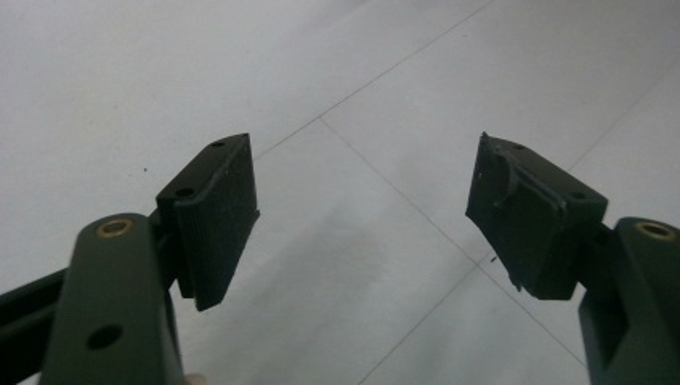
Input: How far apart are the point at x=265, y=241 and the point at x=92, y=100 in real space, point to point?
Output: 116 mm
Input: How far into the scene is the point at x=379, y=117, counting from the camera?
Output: 158 mm
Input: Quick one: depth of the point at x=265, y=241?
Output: 130 mm
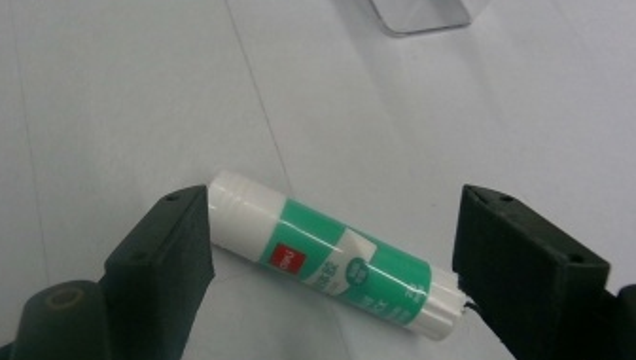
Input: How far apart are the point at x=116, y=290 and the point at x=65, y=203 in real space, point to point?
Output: 95 mm
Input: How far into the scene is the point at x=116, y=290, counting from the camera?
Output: 66 mm
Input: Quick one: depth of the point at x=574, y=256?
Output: 72 mm
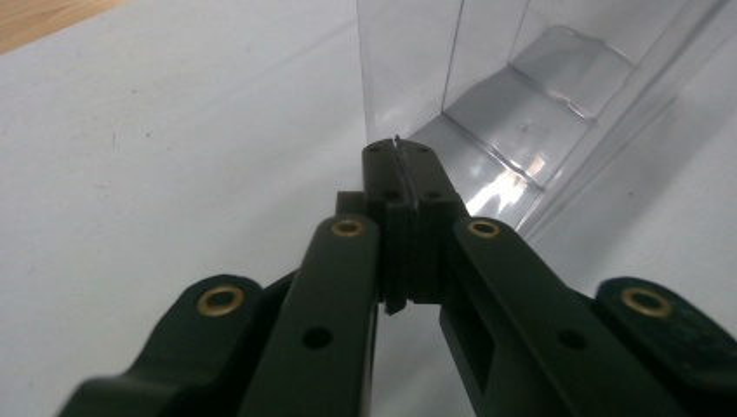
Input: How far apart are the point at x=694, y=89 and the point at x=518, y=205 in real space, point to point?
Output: 93 mm
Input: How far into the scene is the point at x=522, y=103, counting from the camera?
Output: 164 mm
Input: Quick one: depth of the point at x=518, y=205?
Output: 131 mm
